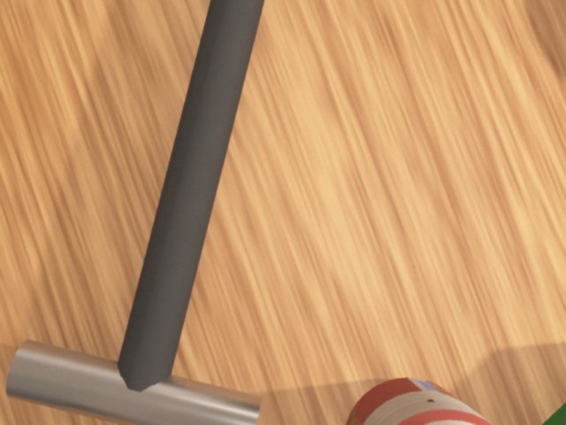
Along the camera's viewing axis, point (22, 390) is 12 inches out.
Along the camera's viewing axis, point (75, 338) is 13 inches out.
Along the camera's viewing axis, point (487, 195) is 14 inches out.
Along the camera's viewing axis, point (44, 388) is 12 inches out.
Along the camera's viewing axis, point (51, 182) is 14 inches out.
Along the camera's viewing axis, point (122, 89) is 14 inches out.
